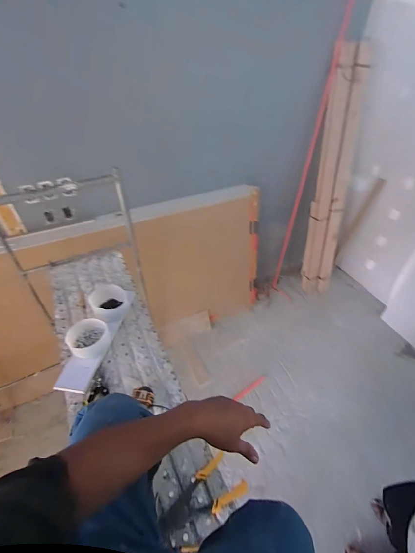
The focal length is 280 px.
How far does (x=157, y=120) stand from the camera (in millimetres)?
2406

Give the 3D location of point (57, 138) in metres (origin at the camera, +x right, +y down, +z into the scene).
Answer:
(-1.141, -1.050, 2.126)

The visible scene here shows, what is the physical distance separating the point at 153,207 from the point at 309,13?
68.18 inches

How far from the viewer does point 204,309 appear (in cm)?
272.6

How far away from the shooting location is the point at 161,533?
2.385 feet

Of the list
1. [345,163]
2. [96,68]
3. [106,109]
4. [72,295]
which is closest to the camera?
[72,295]

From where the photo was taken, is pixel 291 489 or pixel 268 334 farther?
pixel 268 334

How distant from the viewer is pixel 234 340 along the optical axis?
8.560 ft

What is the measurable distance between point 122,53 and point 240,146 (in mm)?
1191

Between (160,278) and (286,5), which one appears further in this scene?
(160,278)

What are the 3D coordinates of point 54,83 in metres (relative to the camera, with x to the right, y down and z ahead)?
(-1.012, -1.276, 1.836)

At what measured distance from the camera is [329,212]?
2617mm

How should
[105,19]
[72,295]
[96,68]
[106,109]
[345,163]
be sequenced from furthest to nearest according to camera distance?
[345,163], [106,109], [96,68], [105,19], [72,295]

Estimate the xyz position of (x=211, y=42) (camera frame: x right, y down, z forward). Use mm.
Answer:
(31, -1713, 1997)

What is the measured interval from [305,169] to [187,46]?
4.368ft

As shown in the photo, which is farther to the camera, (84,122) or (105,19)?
(84,122)

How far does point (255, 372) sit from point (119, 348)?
1.554 meters

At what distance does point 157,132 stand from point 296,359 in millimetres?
2324

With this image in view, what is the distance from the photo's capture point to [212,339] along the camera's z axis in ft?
8.683

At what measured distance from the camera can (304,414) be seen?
2113 millimetres

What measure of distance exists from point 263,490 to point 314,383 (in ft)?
2.643

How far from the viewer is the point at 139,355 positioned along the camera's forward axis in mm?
1155

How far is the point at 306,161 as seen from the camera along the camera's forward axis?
2401mm
